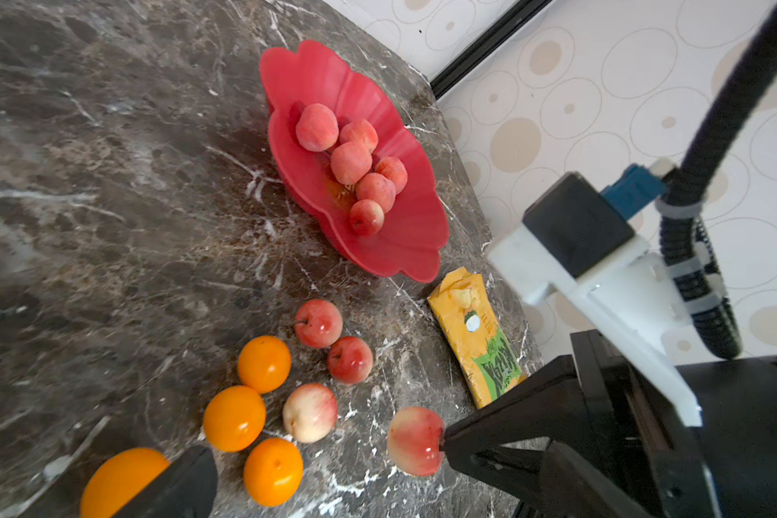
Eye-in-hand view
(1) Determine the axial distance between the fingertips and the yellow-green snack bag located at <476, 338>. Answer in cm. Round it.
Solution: Something like 28 centimeters.
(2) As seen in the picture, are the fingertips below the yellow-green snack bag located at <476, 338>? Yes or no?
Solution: Yes.
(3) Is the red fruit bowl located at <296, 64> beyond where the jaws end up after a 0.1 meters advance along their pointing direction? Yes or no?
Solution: Yes
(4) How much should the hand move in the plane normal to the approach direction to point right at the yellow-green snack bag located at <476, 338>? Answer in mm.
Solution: You'd move 129 millimeters to the right and 174 millimeters down.
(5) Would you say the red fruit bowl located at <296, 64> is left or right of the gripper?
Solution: Left, no doubt.
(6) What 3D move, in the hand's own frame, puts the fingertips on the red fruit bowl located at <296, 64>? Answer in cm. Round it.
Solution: The TCP reaches the red fruit bowl located at <296, 64> after a tool-frame translation of 8 centimeters to the left, 11 centimeters up and 30 centimeters forward.
